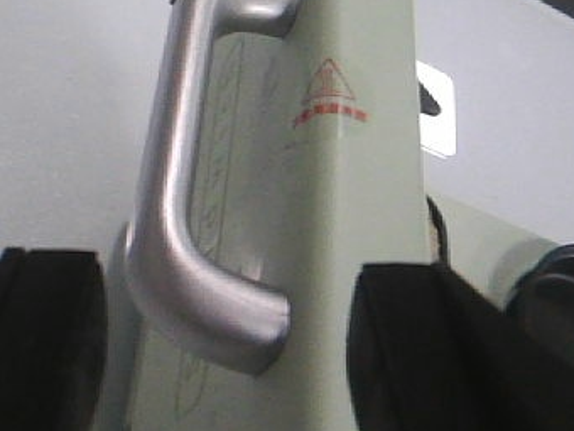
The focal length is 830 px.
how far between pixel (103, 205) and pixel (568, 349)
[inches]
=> About 11.6 in.
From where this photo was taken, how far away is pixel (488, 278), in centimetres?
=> About 51.3 cm.
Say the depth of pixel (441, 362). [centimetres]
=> About 9.7 cm.
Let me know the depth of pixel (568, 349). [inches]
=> About 20.9 in.
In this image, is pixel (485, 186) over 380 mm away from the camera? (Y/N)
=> Y.
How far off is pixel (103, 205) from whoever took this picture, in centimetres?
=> About 45.2 cm.
